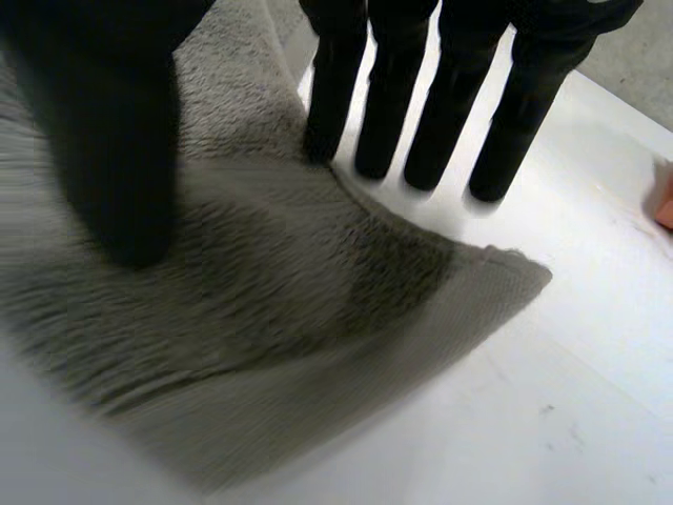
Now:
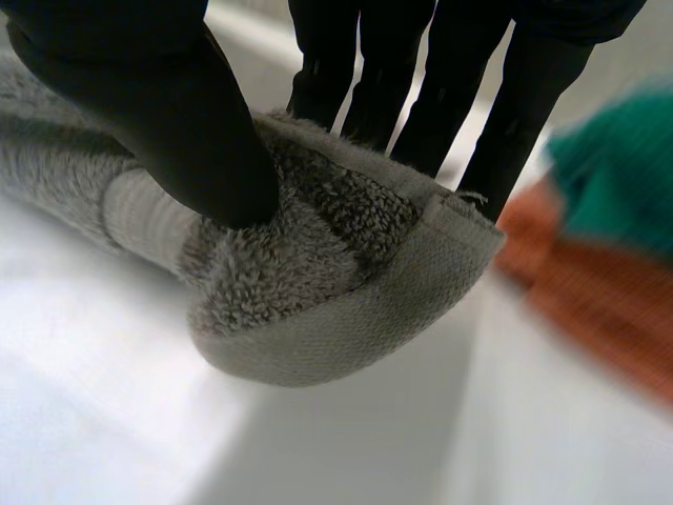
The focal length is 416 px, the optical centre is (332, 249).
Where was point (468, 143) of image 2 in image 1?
[596, 113]
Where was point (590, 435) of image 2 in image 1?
out of view
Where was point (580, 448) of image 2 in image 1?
out of view
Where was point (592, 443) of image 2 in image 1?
out of view
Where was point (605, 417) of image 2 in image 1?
out of view
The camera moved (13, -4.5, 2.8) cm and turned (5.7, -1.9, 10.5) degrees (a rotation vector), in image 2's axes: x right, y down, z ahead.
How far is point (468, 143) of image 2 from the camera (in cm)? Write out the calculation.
Match in image 1: (596, 113)
Lens distortion: small
With the camera's turn undone = (596, 113) rotated by (-5.7, 1.9, -10.5) degrees = (581, 109)
Shift in x = 581 - 468 = 113 px
Pixels from centre = 581 - 332 = 249 px
Depth = (focal length * move right - pixels from centre * move ahead) / shift = (416 * 13 - 249 * 2.8) / 113 = (5408 - 697.2) / 113 = 4710.8 / 113 = 41.7 cm
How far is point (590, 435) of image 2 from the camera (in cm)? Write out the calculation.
Match in image 1: out of view, so can't triangulate
Depth by eye: about 18.1 cm
